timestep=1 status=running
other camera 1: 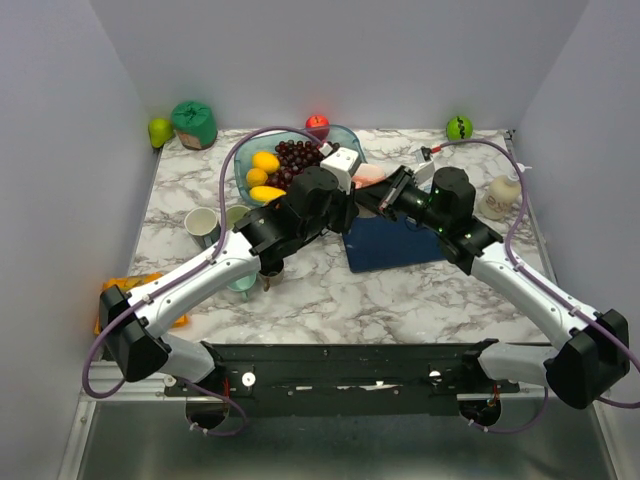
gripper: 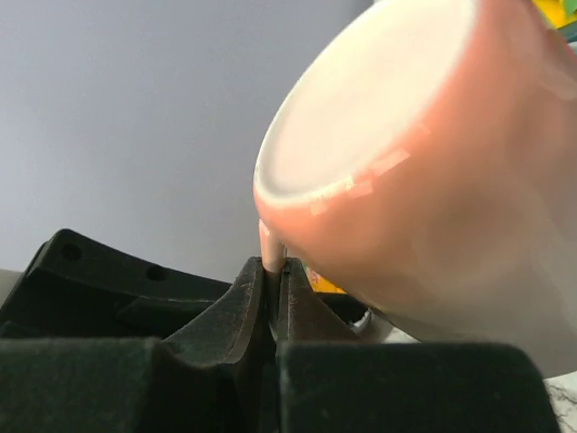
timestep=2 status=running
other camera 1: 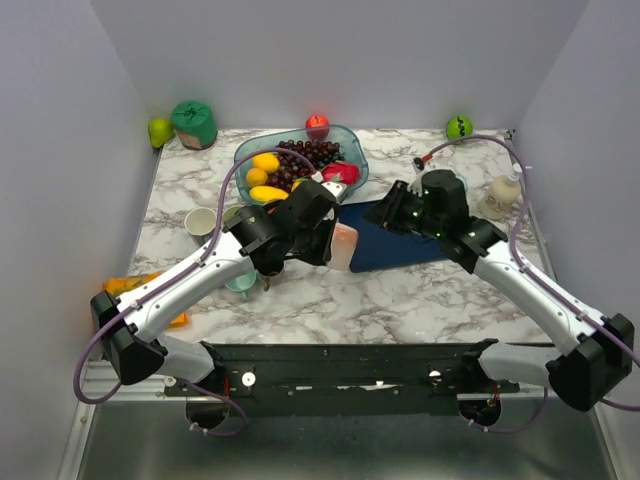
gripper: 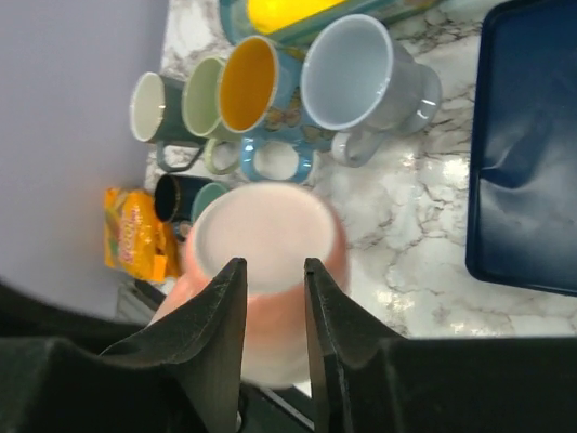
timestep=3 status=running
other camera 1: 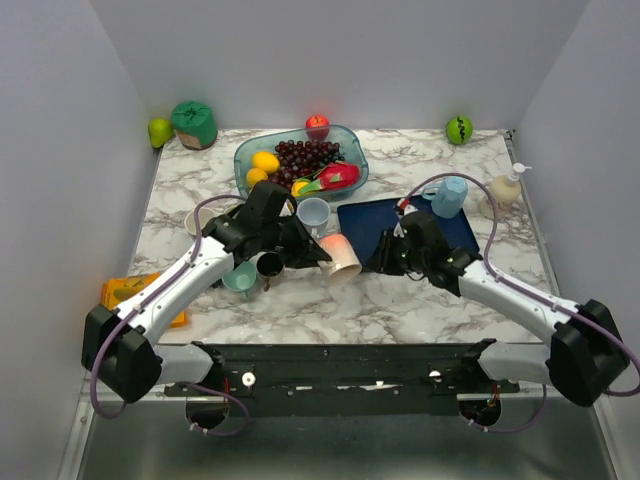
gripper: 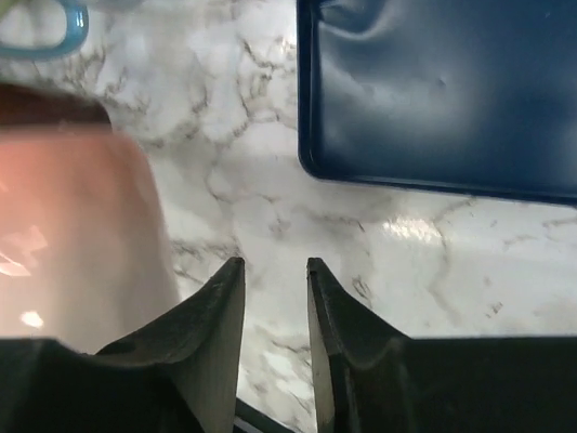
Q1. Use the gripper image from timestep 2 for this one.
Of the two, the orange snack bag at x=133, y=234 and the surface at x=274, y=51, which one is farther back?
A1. orange snack bag at x=133, y=234

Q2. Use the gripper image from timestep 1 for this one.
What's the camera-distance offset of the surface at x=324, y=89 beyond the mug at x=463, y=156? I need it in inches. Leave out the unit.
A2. 1.5

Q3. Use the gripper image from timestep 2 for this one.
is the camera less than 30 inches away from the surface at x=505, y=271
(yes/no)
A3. yes

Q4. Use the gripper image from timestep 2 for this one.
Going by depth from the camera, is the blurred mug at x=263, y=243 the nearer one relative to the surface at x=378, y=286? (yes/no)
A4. yes

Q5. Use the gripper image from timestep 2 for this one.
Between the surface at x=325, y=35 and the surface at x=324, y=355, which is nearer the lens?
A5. surface at x=324, y=355

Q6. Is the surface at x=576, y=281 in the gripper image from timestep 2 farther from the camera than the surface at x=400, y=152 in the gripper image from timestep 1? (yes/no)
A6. yes

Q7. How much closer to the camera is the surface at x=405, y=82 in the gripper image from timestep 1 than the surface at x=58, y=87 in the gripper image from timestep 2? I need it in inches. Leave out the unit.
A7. 22.3

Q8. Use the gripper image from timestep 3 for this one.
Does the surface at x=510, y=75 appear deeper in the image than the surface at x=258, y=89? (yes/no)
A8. no

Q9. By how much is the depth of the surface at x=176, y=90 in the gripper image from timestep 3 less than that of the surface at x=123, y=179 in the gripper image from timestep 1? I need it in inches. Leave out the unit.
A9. 15.9

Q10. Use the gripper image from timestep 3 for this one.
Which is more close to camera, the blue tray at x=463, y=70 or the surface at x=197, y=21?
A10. blue tray at x=463, y=70

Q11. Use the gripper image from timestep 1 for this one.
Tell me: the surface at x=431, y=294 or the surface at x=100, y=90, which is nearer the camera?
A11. surface at x=431, y=294

